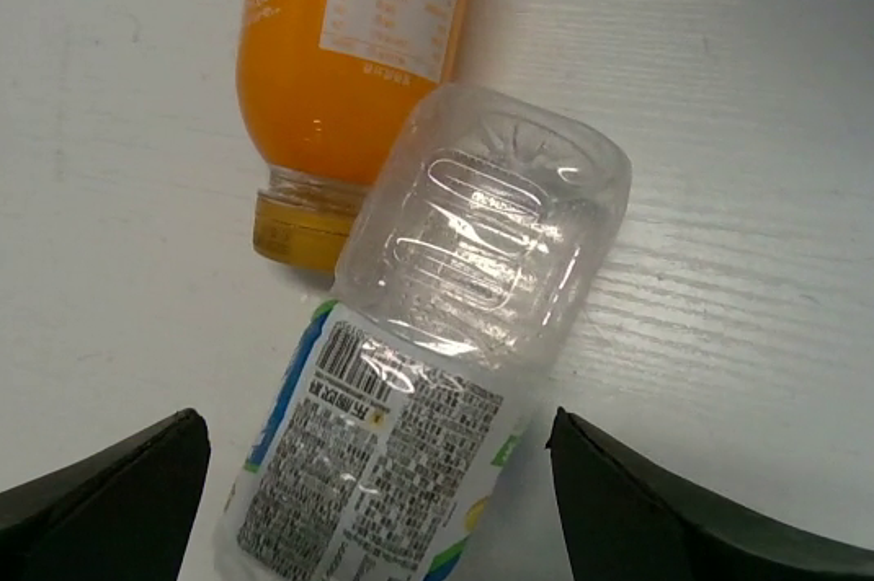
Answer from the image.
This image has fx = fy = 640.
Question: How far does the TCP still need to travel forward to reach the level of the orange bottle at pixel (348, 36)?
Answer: 87 mm

